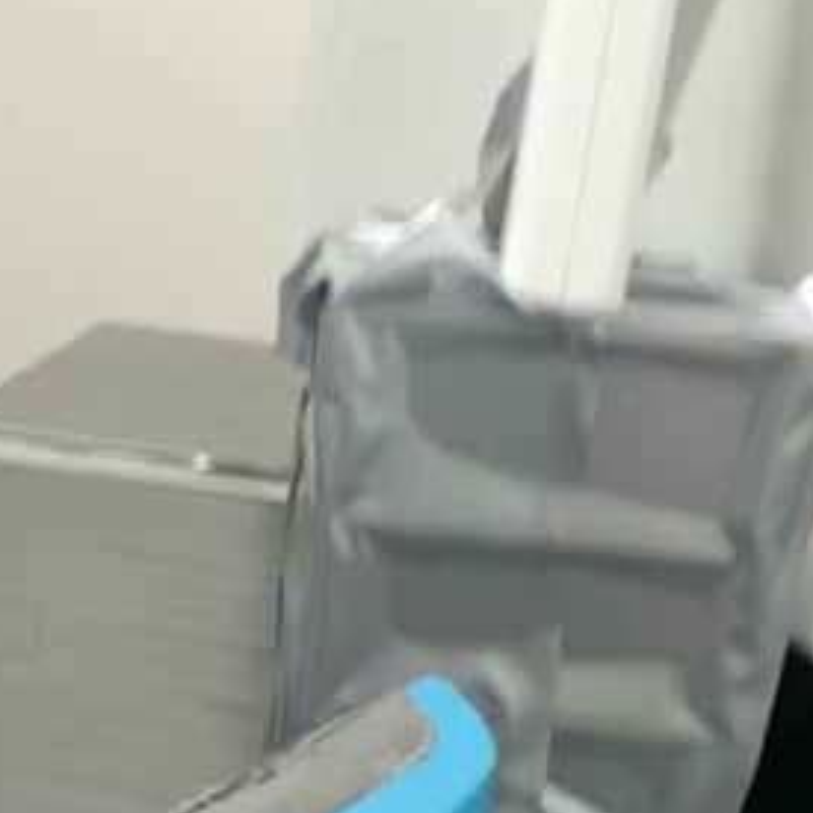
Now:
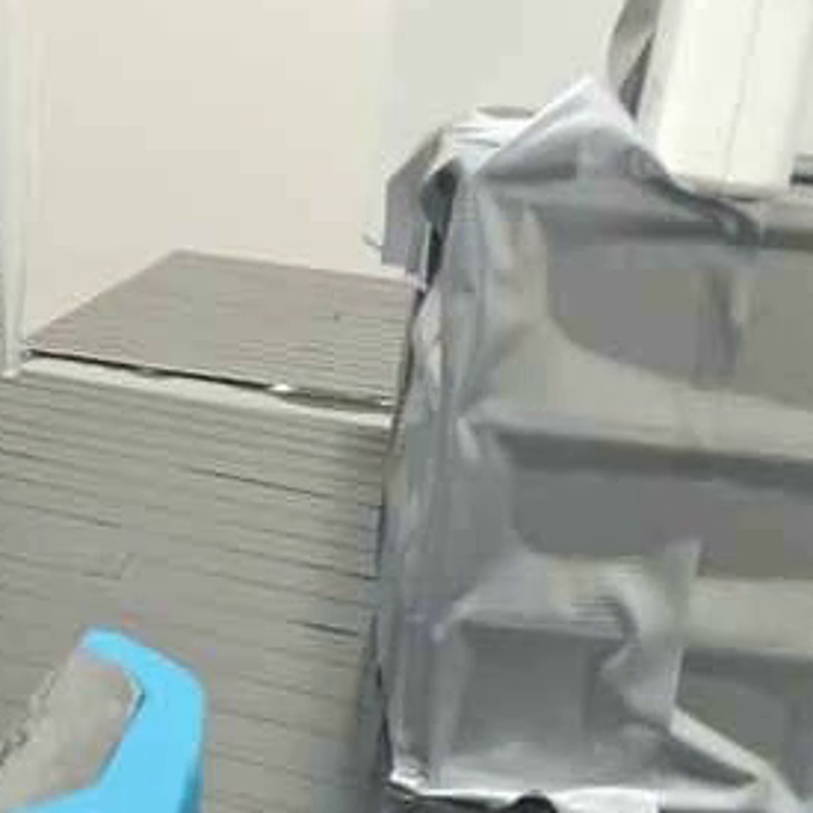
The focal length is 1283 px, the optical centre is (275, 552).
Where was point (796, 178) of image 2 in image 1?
[632, 296]
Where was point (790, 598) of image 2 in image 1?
[648, 681]
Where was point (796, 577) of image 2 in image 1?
[652, 662]
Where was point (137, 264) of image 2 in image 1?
[70, 328]
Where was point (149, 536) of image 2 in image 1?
[60, 616]
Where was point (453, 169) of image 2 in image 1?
[327, 285]
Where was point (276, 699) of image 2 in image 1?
[175, 780]
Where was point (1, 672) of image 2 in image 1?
out of view
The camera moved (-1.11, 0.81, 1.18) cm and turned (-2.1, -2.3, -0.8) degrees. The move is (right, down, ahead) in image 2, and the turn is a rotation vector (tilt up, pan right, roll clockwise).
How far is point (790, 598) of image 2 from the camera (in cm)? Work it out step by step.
Same point in image 1: (648, 681)
Lens distortion: small
With the camera's turn undone = (648, 681) rotated by (2.1, 2.3, 0.8) degrees = (702, 641)
Shift in x = 702 - 790 = -88 px
Pixels from centre = 702 - 275 = 427 px
Depth = (focal length × move right - pixels from centre × move ahead) / shift = (1283 × (-1.11) - 427 × 1.18) / (-88) = (-1424.13 - 503.86) / (-88) = -1927.99 / (-88) = 21.9 cm
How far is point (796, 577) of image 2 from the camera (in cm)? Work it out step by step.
Same point in image 1: (652, 662)
Lens distortion: small
With the camera's turn undone = (652, 662) rotated by (2.1, 2.3, 0.8) degrees = (706, 622)
Shift in x = 706 - 796 = -90 px
Pixels from centre = 706 - 275 = 431 px
Depth = (focal length × move right - pixels from centre × move ahead) / shift = (1283 × (-1.11) - 431 × 1.18) / (-90) = (-1424.13 - 508.58) / (-90) = -1932.71 / (-90) = 21.5 cm
